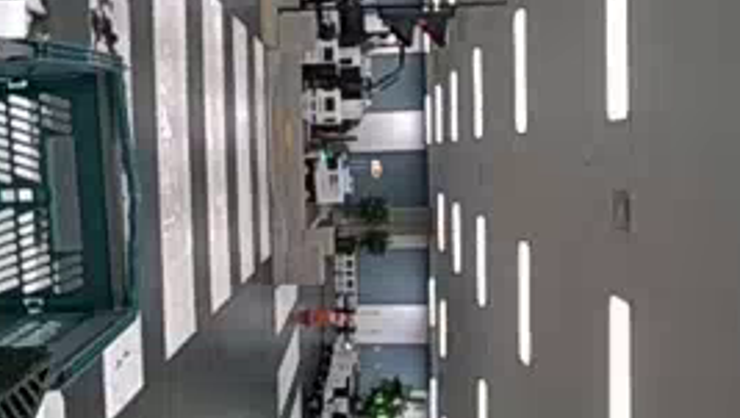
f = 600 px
Comparing how far the spot at pixel (342, 397) and the crate located at (20, 59) are from the camera, the farther is the spot at pixel (342, 397).
Comparing how far the spot at pixel (636, 220) and the spot at pixel (561, 184) are from the camera, the farther is the spot at pixel (561, 184).
Comparing how far the spot at pixel (733, 322) and the spot at pixel (195, 26) are from the camera, the farther is the spot at pixel (195, 26).
Comparing how far the spot at pixel (638, 297) and the spot at pixel (167, 261) are from the camera, the farther is the spot at pixel (638, 297).
The direct distance between the crate located at (20, 59) and the spot at pixel (638, 297) works out to 13.4 ft.
